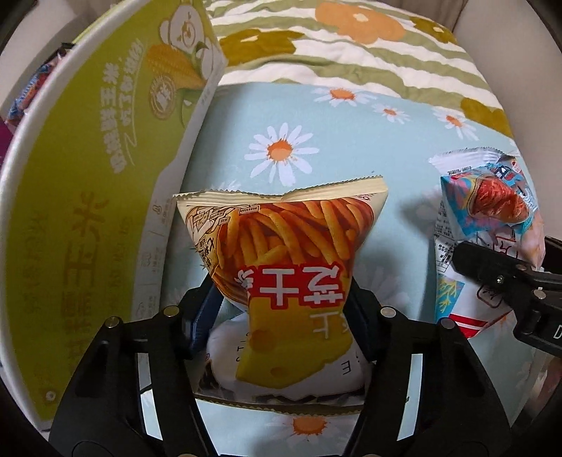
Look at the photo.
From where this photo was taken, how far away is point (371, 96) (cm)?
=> about 18 centimetres
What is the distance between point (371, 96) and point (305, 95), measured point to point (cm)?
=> about 7 centimetres
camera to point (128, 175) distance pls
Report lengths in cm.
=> about 9 centimetres
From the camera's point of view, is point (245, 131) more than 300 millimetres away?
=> no
